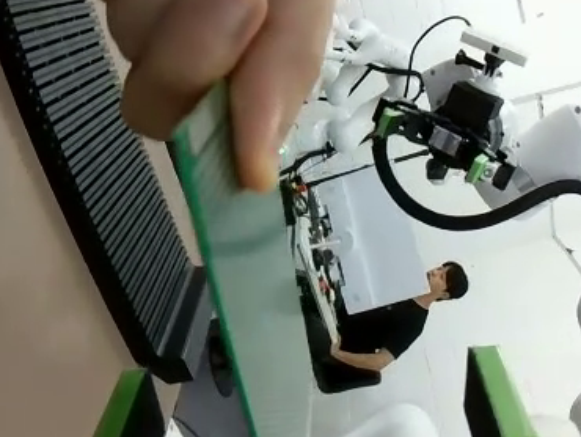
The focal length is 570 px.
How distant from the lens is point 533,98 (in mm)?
4351

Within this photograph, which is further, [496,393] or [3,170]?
[3,170]

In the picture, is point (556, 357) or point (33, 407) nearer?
point (33, 407)

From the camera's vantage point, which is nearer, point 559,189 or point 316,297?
point 559,189

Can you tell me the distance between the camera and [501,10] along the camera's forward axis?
13.193 ft

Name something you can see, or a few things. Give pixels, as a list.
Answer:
- PCB (250, 297)

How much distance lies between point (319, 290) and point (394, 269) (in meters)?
0.37

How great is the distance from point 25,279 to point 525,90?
15.097ft

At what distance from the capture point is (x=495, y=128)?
613mm

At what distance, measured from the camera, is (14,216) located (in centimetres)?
38.5

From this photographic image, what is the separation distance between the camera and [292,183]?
2.66 m

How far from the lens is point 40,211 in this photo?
0.42m

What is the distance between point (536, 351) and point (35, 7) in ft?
13.93

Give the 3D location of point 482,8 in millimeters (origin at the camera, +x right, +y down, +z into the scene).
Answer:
(1498, -1605, 4023)

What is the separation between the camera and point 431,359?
4.25m

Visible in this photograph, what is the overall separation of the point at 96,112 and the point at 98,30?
108mm

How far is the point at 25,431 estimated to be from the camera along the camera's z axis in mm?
333

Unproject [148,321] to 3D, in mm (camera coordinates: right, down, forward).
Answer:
(-134, 98, 523)
